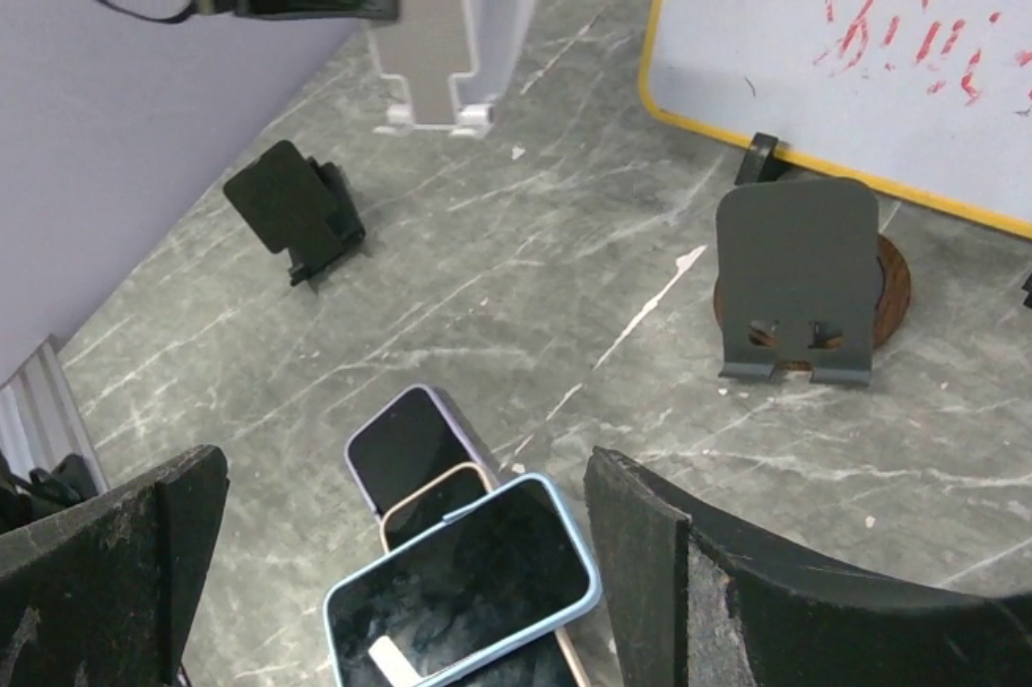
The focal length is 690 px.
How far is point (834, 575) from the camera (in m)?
0.075
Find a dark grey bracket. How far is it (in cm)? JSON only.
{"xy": [796, 227], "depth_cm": 31.5}
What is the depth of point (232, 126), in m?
0.741
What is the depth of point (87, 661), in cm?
9.0
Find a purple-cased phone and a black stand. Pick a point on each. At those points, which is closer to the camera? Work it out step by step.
Purple-cased phone: pixel (412, 441), depth ≈ 43.6 cm
Black stand: pixel (287, 193), depth ≈ 53.4 cm
Compare the depths: 43.6 < 53.4
Answer: purple-cased phone
